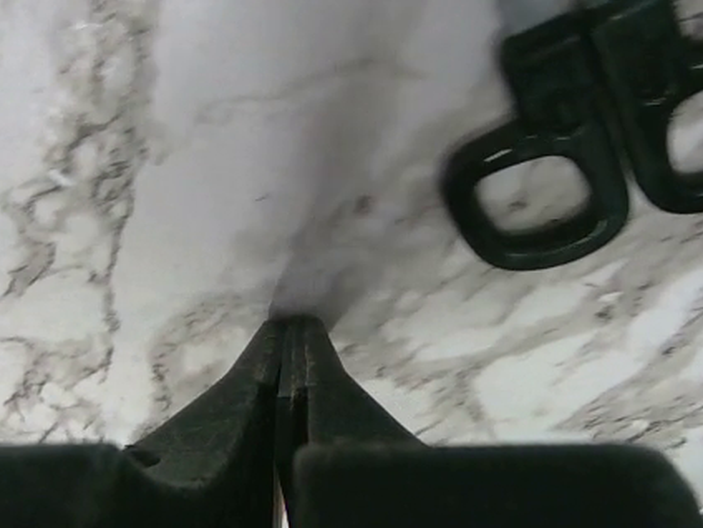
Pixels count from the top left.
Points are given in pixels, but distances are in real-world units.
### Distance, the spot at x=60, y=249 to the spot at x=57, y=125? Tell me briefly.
Straight line: 31 millimeters.

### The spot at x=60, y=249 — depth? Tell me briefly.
Close to 133 millimeters.

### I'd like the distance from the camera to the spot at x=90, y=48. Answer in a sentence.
Its depth is about 103 millimeters.

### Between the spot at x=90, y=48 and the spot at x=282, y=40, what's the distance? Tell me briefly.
32 millimeters

